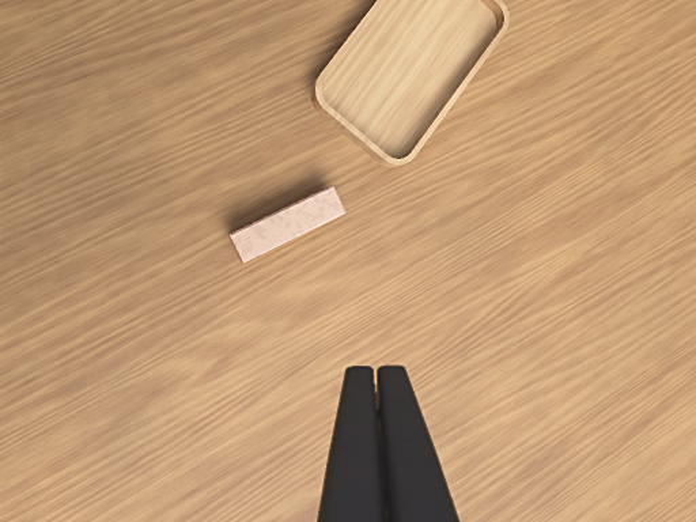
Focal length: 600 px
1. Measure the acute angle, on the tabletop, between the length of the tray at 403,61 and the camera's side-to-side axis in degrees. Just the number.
53
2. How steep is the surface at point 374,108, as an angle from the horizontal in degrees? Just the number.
0
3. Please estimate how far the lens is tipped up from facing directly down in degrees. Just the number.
15
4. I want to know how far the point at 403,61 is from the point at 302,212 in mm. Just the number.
94
